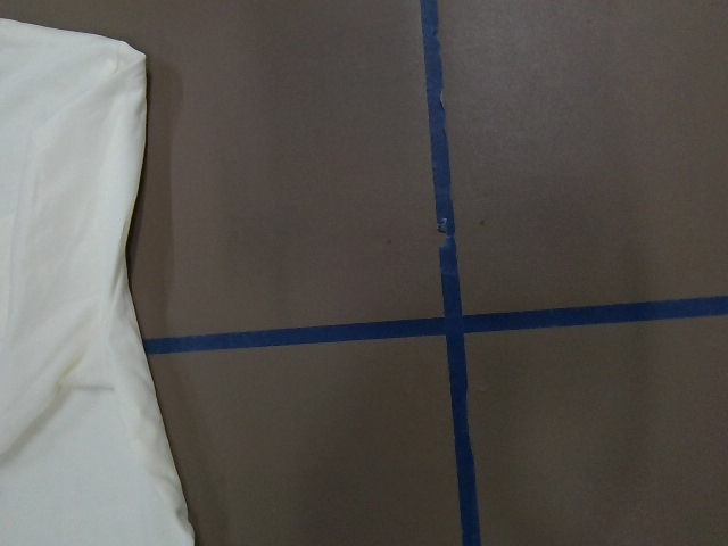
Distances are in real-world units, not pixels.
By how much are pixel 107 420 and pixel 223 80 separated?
0.23m

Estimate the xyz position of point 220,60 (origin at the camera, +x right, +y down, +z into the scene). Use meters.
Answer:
(-0.095, -0.138, 0.345)

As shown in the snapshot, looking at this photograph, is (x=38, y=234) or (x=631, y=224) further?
(x=38, y=234)

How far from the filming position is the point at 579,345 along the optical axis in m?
0.29

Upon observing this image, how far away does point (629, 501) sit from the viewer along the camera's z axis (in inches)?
10.98

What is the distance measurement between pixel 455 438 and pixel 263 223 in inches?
6.79

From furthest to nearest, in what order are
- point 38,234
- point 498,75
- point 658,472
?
point 38,234 > point 498,75 > point 658,472

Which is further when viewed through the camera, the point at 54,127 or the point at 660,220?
the point at 54,127

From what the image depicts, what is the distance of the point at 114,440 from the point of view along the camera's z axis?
1.075 feet

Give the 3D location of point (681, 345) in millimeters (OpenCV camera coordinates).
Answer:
(169, 39, 280)

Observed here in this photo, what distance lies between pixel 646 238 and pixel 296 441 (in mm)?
230

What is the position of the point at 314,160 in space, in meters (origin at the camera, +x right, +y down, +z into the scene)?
(-0.032, -0.069, 0.326)

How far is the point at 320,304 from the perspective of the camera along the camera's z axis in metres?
0.32

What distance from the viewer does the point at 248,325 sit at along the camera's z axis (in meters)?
0.33

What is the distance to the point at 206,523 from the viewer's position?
1.046ft

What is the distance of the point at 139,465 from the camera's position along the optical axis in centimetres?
32.2

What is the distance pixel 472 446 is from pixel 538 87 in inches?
8.25

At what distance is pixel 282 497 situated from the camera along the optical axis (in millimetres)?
312

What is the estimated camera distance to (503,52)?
310 mm

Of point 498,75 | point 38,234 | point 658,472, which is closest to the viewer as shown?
point 658,472

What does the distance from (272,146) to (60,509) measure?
26.7 cm

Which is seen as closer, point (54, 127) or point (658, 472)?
point (658, 472)

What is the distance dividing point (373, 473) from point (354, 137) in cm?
20.1
